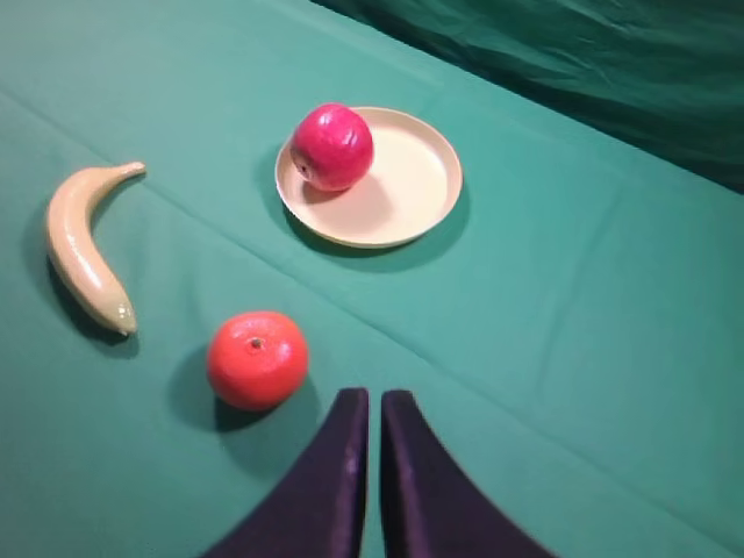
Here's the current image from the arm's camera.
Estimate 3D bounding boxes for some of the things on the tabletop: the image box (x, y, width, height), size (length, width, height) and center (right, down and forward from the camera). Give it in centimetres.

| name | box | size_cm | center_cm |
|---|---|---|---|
| red tomato | [207, 312, 101, 98] | [6.9, 6.8, 5.5] | [-8.4, 6.7, 43.8] |
| yellow banana | [46, 162, 99, 173] | [18.1, 7.0, 3.9] | [-23.9, -3.2, 50.2] |

